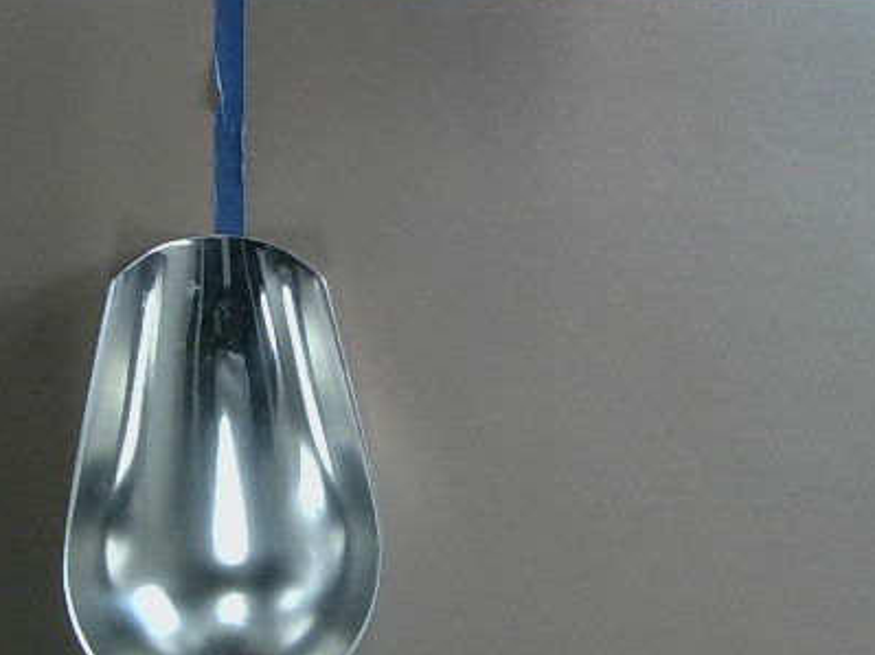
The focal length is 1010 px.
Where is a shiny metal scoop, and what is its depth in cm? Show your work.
Position in the image: (222, 546)
Edge pixels: (73, 489), (371, 489)
Span in pixels = 371 - 73 = 298 px
True span: about 9.3 cm
Depth = focal length * true span / span in pixels = 1010 * 9.3 / 298 = 31.5 cm
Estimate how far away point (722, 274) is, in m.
0.353
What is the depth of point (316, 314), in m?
0.334
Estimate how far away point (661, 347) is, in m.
0.353
